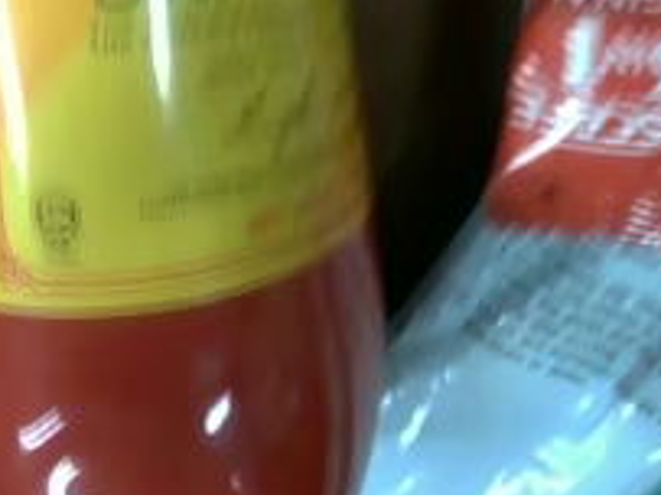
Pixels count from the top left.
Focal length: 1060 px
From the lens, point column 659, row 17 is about 125 millimeters away.
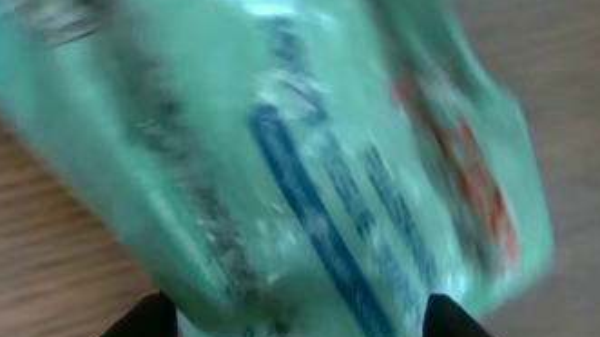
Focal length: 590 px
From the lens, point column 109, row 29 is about 76 millimeters away.
